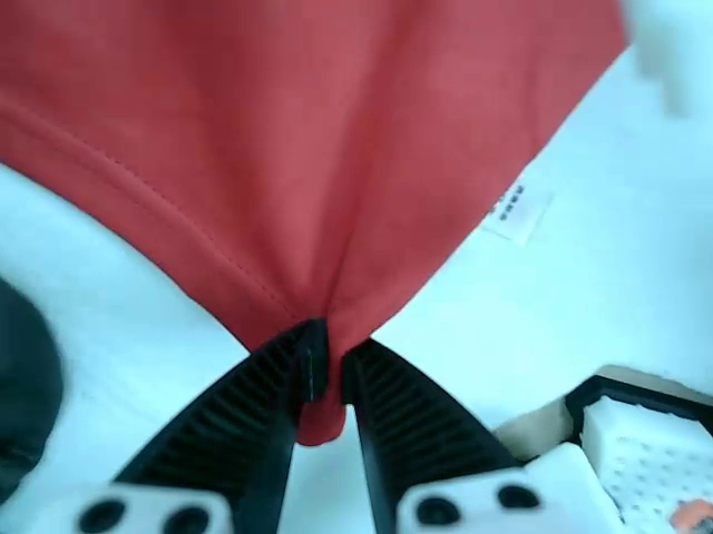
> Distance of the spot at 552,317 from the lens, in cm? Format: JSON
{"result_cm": 17}
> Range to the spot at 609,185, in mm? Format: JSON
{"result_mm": 154}
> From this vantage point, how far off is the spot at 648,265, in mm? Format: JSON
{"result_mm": 167}
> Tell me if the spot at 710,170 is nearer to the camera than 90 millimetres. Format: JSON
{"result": false}
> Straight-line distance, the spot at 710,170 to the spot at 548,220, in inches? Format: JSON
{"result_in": 2}
